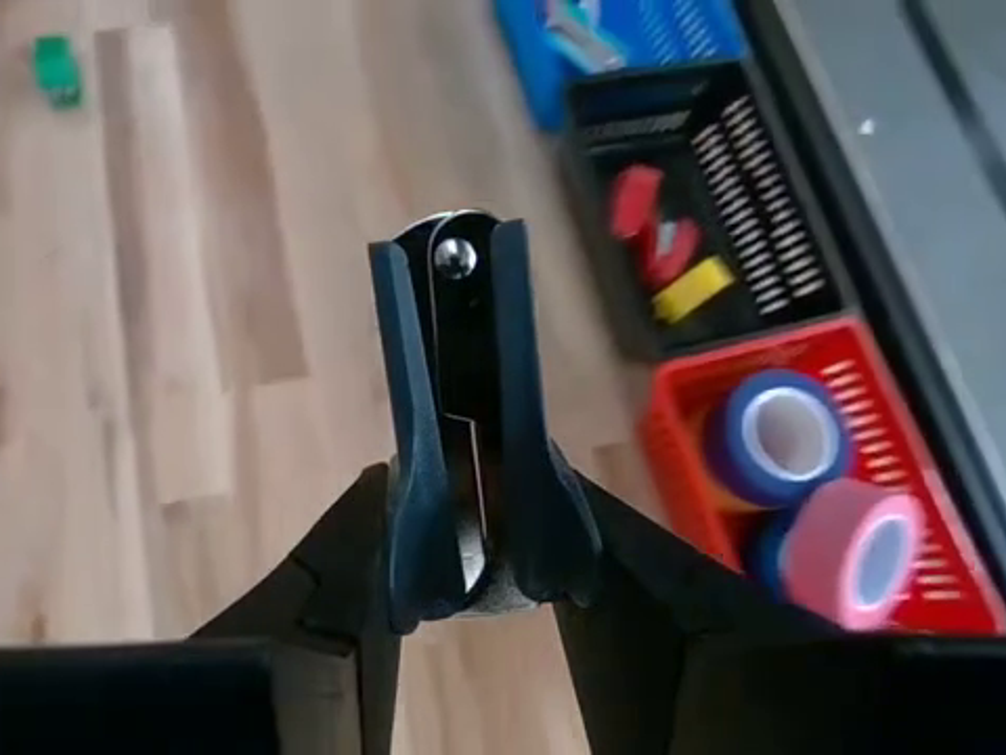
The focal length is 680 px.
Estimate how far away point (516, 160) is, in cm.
40.2
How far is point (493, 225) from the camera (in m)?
0.09
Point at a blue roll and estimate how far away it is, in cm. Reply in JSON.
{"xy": [774, 430], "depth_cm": 31.9}
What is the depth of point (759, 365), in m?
0.34
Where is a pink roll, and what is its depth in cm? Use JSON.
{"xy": [854, 542], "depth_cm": 27.2}
